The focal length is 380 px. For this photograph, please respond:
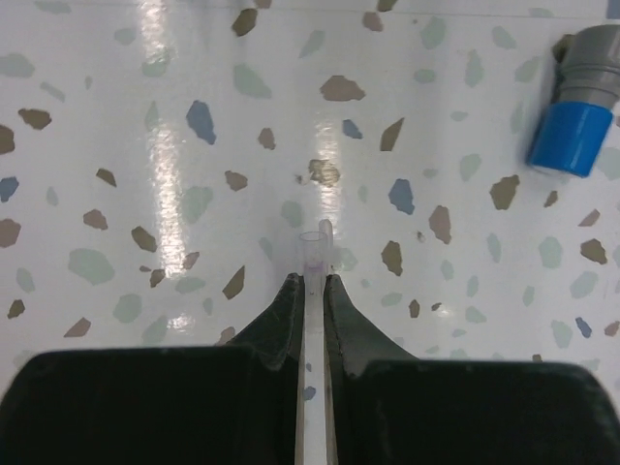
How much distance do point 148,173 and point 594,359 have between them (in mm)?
274

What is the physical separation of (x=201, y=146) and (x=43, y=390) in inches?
6.16

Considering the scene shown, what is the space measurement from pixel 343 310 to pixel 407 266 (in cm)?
10.4

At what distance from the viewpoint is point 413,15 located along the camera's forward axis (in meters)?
0.18

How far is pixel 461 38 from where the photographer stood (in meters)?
0.18

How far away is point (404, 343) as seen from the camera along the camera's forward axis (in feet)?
0.69

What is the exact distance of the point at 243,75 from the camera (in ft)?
0.56

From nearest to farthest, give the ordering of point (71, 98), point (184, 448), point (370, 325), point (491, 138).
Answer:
point (184, 448) → point (370, 325) → point (71, 98) → point (491, 138)

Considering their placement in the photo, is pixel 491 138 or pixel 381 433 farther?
pixel 491 138

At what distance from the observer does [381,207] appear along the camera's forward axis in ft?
0.64

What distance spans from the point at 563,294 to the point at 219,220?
197 millimetres

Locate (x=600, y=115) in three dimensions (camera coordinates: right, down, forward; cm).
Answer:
(13.2, -5.7, 17.5)

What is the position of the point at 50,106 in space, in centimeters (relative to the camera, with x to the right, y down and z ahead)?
(-11.6, -5.7, 16.3)

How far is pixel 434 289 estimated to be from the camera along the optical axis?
0.676ft

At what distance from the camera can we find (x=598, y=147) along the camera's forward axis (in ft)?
0.59

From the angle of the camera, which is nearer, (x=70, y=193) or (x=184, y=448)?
(x=184, y=448)

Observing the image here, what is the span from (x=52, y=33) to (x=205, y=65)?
63mm

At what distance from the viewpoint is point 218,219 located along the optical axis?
0.18 metres

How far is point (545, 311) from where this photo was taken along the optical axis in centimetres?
21.9

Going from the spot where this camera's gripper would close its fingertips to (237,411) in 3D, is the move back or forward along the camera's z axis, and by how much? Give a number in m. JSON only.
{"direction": "back", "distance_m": 0.112}

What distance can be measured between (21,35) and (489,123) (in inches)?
8.49

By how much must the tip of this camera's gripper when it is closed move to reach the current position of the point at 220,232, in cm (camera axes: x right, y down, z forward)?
(-4.5, -2.1, 3.4)

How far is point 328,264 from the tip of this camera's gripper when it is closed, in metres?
0.04

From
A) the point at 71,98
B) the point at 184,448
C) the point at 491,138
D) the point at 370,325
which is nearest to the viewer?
the point at 184,448

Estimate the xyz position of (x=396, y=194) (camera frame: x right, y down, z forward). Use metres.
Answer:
(0.040, -0.022, 0.193)

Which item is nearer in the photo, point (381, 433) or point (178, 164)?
point (381, 433)

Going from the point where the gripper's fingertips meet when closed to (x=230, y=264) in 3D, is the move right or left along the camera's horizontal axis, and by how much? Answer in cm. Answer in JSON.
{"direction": "left", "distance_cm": 4.2}
